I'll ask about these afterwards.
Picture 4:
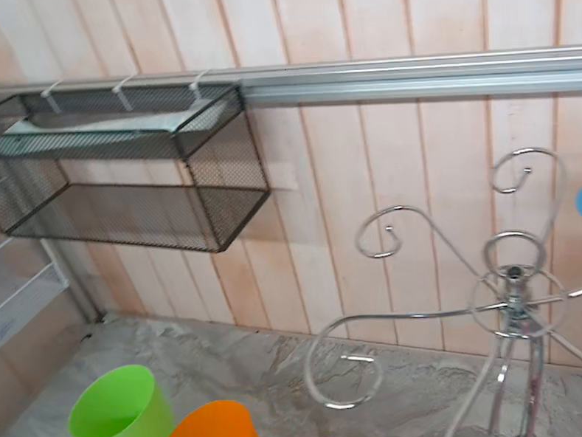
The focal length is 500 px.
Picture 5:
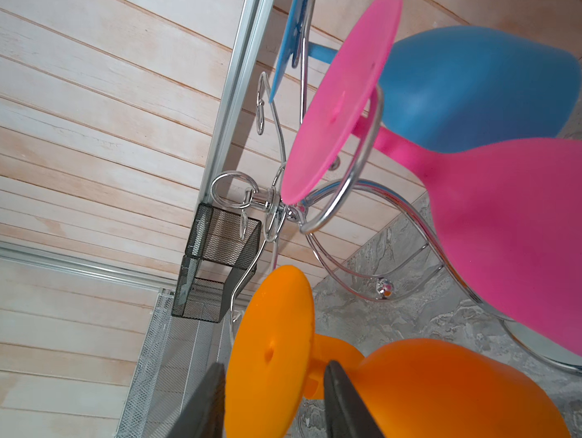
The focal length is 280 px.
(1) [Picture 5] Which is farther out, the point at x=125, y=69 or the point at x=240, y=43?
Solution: The point at x=125, y=69.
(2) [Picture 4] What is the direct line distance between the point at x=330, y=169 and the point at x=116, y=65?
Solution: Around 294 millimeters.
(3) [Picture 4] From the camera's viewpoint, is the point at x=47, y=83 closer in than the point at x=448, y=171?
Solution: No.
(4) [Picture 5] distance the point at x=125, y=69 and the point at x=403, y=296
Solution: Around 567 millimeters.
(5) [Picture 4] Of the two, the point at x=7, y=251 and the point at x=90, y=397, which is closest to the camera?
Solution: The point at x=90, y=397.
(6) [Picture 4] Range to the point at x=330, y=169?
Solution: Around 613 millimeters.
